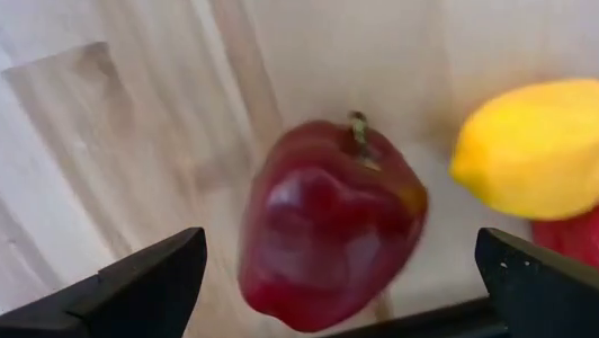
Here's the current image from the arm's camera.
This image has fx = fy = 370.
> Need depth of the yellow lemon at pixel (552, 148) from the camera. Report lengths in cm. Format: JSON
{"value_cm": 12.4}
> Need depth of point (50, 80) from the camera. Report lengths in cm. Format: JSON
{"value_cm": 14.8}
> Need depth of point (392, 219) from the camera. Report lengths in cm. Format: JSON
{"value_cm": 11.3}
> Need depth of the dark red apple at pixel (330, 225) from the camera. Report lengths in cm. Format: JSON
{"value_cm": 11.2}
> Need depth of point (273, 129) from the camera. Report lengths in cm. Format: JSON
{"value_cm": 16.0}
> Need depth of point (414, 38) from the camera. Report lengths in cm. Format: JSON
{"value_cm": 14.8}
